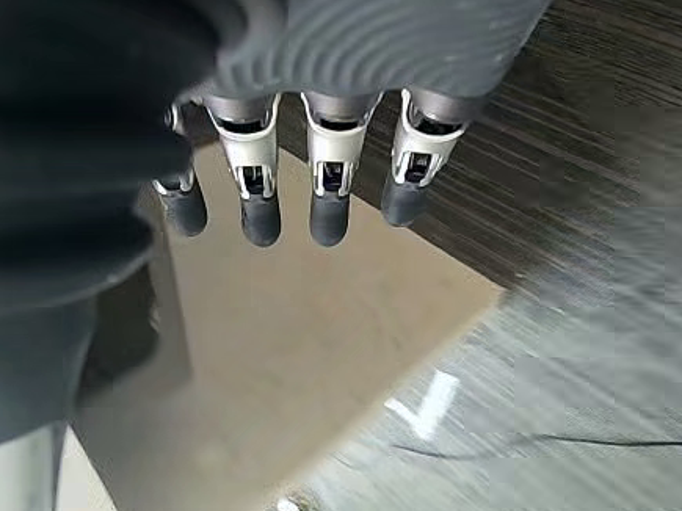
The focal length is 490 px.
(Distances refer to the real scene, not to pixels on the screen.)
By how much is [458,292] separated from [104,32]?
0.83 metres

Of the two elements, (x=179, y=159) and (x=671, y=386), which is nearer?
(x=179, y=159)

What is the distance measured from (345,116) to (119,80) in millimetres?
71

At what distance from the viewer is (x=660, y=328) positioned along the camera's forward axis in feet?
2.62

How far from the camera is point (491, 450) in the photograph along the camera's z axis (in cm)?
116.8

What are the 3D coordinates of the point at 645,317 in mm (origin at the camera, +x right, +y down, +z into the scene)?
(461, 99, 806)

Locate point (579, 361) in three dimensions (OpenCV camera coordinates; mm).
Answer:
(419, 192, 915)

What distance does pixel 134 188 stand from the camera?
0.06 meters

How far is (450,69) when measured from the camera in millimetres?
100

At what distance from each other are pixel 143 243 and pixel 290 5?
0.04 m

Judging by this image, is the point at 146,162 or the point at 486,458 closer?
the point at 146,162

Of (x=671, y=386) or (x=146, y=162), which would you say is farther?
(x=671, y=386)

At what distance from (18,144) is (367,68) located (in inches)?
2.52

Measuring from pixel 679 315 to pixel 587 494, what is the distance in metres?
0.47

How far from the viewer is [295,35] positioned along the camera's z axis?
86 mm

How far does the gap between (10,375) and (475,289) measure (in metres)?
0.85

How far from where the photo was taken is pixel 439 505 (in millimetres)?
1414

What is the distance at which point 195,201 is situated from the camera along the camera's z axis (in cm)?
21.9

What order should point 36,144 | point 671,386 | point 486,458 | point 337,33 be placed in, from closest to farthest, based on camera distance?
point 36,144 → point 337,33 → point 671,386 → point 486,458

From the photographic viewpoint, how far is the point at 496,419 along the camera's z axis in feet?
3.65

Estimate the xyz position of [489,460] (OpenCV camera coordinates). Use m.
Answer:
(0.354, 0.492, 1.186)

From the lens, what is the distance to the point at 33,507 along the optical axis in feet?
0.24

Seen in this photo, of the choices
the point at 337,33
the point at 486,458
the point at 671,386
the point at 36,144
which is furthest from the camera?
the point at 486,458
